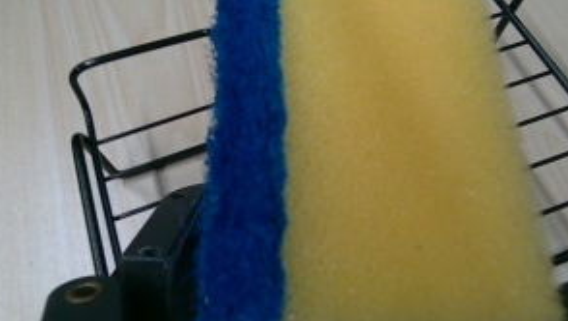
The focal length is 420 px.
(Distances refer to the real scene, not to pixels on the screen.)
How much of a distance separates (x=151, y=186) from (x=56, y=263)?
54 millimetres

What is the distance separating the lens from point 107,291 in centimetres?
6.8

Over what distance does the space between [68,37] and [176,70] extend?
72mm

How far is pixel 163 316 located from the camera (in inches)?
2.82

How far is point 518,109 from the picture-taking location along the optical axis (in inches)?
8.45

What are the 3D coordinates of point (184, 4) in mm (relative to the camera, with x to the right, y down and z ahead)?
(-59, -92, 251)

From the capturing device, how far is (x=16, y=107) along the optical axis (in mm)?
223

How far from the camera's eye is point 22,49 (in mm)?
240

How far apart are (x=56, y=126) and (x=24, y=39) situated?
2.69 inches

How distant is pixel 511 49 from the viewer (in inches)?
9.03

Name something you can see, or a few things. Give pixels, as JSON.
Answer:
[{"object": "yellow-and-blue sponge", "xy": [385, 145]}]

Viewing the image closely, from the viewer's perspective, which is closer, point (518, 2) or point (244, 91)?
point (244, 91)

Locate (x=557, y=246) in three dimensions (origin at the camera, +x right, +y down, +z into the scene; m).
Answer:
(0.119, 0.038, 0.184)

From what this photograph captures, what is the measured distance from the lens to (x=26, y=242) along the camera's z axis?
0.189 metres

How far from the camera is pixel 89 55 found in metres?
0.236

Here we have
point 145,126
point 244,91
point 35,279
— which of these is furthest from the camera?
point 145,126

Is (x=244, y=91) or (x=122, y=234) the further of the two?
(x=122, y=234)

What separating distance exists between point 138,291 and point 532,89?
0.220 m
